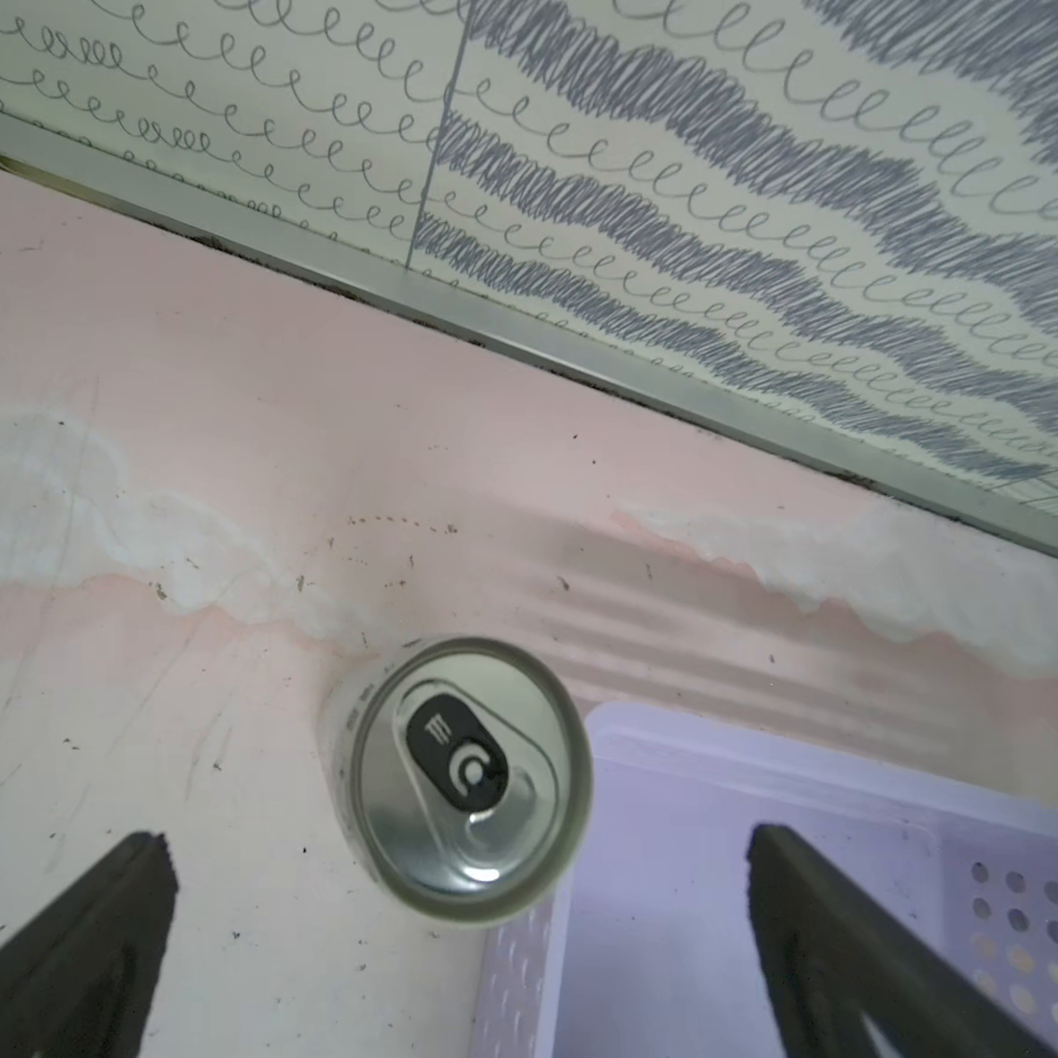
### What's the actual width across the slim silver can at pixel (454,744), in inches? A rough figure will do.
2 inches.

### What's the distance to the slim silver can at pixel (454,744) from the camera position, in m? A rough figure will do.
0.13 metres.

